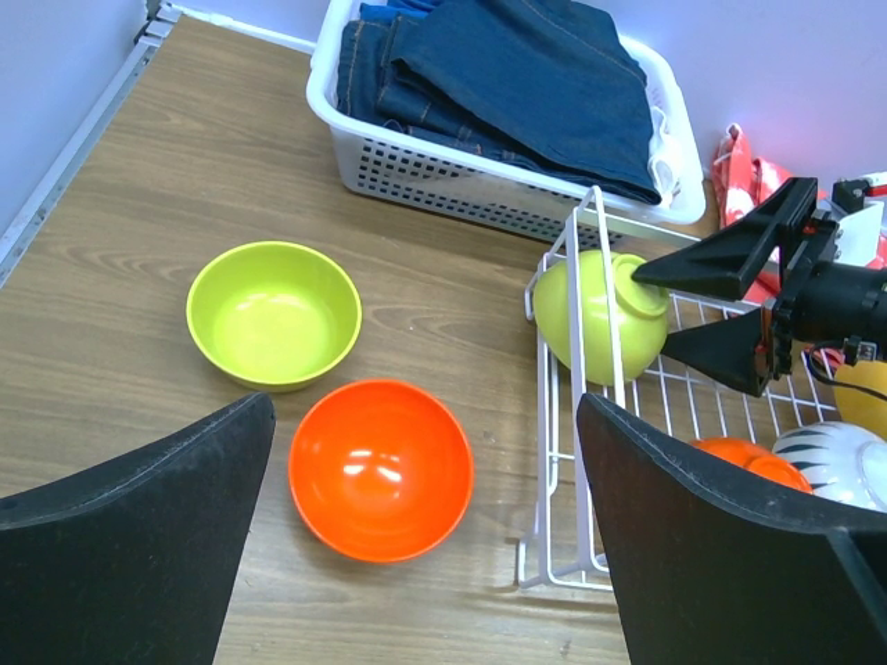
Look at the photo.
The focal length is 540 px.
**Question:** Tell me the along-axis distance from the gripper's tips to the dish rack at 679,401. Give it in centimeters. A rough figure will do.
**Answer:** 19 cm from the fingertips.

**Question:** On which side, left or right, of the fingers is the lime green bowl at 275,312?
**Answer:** Should be left.

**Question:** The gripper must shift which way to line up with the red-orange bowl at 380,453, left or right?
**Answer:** Confirmed: left.

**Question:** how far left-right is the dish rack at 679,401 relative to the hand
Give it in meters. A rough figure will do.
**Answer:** It's 0.22 m right.

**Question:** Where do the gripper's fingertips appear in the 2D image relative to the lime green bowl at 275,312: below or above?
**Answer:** In the 2D image, the gripper's fingertips are below the lime green bowl at 275,312.

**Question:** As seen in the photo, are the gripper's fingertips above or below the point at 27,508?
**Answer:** The gripper's fingertips appear above the point at 27,508 in the photo.

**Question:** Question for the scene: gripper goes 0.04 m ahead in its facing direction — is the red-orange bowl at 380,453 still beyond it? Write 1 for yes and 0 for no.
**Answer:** 1

